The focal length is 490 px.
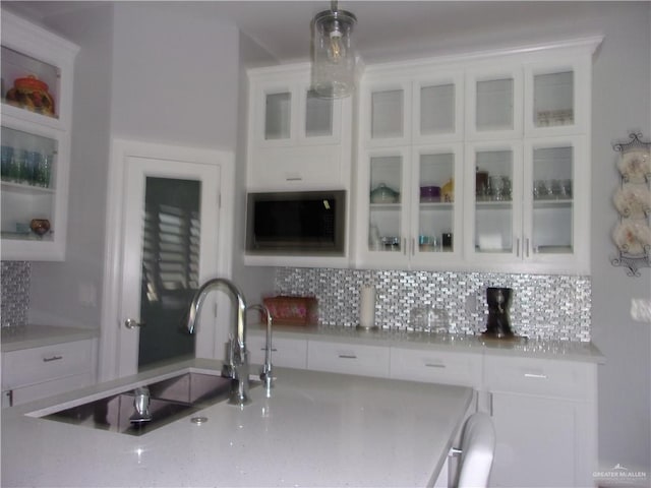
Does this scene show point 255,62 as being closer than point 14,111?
No

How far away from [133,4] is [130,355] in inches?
79.4

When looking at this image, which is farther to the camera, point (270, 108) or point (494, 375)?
point (270, 108)

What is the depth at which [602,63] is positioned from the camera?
292 cm

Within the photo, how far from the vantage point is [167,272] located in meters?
2.90

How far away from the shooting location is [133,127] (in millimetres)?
2826

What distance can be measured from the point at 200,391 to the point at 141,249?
1.41m

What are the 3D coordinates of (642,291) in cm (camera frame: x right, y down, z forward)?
(181, 27, 279)

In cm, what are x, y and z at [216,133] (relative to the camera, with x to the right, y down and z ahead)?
(-68, -69, 304)

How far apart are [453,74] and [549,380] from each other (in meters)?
1.81

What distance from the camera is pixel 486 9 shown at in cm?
283

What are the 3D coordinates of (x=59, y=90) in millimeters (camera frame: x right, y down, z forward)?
(-1594, -918, 2932)

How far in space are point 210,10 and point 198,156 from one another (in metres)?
0.85

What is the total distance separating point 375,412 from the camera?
1.31 meters

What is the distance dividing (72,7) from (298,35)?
136 centimetres

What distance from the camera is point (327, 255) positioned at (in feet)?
9.86

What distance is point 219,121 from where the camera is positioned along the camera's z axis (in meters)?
3.05

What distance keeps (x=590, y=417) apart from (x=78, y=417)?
222 cm

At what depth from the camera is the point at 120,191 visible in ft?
9.20

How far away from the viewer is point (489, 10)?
2.84 metres

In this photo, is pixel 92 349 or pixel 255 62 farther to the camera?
pixel 255 62
